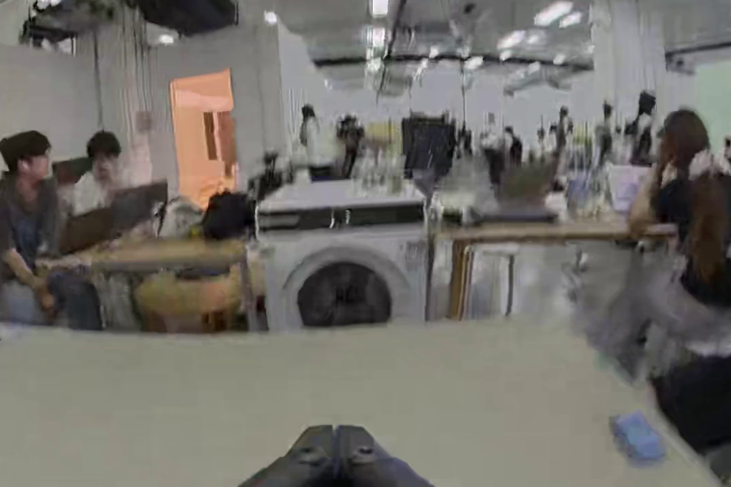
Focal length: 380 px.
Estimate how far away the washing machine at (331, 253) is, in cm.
132.2
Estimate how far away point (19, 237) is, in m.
1.478
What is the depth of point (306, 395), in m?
0.758
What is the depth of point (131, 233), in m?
1.530
